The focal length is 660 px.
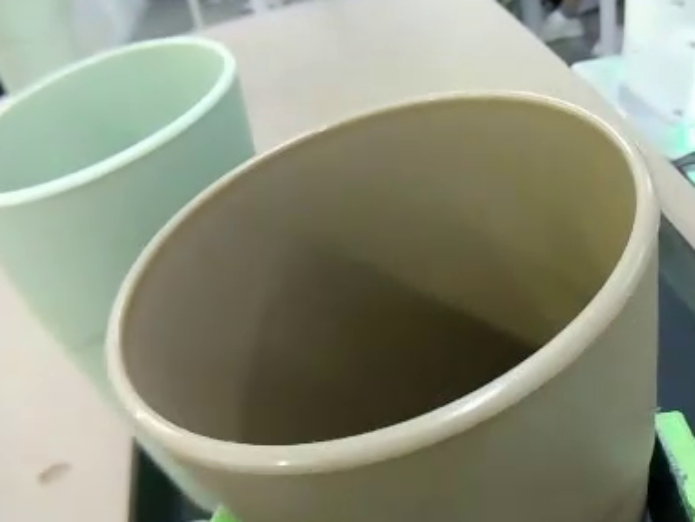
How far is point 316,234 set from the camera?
0.128 metres

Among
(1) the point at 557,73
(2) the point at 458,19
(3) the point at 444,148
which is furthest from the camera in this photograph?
(2) the point at 458,19

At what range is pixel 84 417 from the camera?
0.303 meters

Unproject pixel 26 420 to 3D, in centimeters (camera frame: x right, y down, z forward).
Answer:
(-16.6, 8.3, 30.8)

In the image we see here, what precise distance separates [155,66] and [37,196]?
0.078 meters

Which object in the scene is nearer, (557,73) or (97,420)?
(97,420)

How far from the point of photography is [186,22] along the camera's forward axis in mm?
3809

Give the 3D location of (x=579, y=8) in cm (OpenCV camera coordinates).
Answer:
(99.4, -109.8, 262.1)

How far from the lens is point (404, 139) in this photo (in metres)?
0.122

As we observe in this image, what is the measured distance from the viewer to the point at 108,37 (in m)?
3.825

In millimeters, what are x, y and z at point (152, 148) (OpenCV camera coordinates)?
(-44, -24, 143)

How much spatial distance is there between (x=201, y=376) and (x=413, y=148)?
0.057 metres

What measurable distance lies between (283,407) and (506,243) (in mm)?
55

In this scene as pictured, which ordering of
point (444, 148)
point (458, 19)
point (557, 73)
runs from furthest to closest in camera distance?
1. point (458, 19)
2. point (557, 73)
3. point (444, 148)

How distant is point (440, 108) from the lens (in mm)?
118

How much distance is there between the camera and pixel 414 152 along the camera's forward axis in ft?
0.405

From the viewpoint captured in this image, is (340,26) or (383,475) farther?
(340,26)

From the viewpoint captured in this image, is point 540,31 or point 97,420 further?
point 540,31

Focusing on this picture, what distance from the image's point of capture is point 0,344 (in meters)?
0.361

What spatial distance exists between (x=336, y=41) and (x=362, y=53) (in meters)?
0.051

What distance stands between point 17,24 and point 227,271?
18.62 inches

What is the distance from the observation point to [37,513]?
10.36 inches
